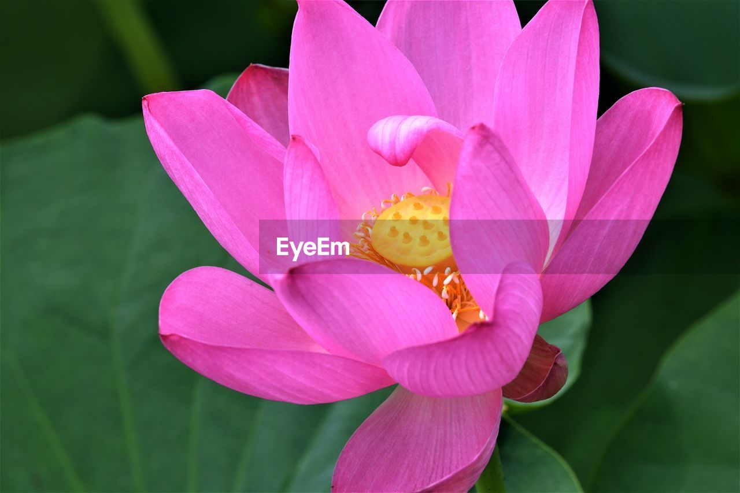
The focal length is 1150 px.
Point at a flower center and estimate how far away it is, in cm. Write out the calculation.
Position in the image: (418, 248)
Endpoints: (381, 203), (478, 321)
Size in the image = sqrt((478 - 381)^2 + (321 - 203)^2) = 153 px
Real size ≈ 5.6 cm
Depth = focal length * real size / size in the image = 1150 * 5.6 / 153 = 42.1 cm
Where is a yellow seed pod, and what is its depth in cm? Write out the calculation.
Position in the image: (414, 232)
Endpoints: (373, 247), (448, 219)
Size in the image = sqrt((448 - 373)^2 + (247 - 219)^2) = 80 px
Real size ≈ 2.9 cm
Depth = focal length * real size / size in the image = 1150 * 2.9 / 80 = 41.7 cm
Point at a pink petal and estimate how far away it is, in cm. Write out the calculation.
Position in the image: (254, 343)
Endpoints: (163, 298), (388, 385)
Size in the image = sqrt((388 - 163)^2 + (385 - 298)^2) = 241 px
Real size ≈ 7.7 cm
Depth = focal length * real size / size in the image = 1150 * 7.7 / 241 = 36.7 cm
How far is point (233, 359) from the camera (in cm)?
35.2
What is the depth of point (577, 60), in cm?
37.6
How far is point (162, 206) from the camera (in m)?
0.583
